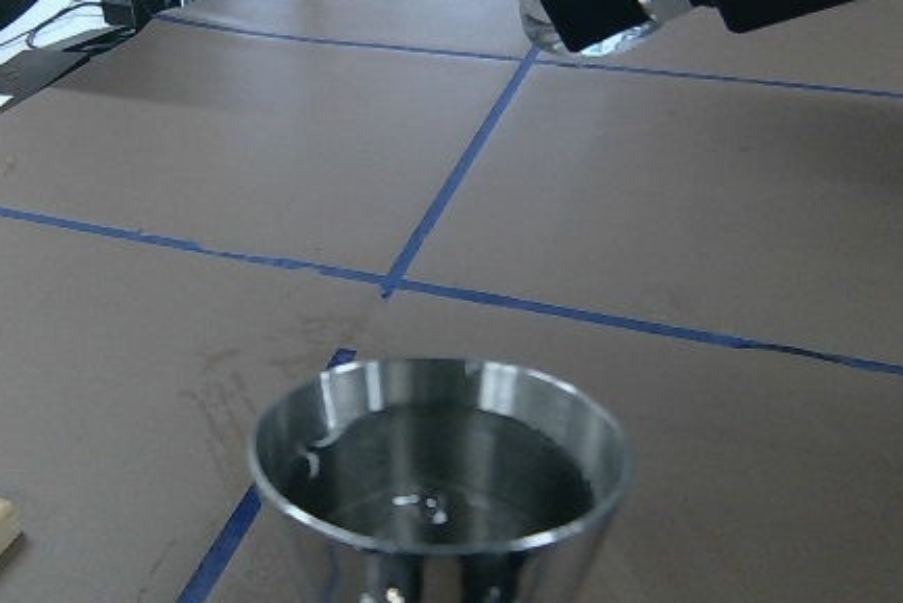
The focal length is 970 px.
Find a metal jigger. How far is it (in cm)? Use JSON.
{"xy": [443, 493], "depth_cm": 19.8}
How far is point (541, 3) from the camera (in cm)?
28.4
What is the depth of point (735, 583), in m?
0.383
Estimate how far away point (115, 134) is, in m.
0.778
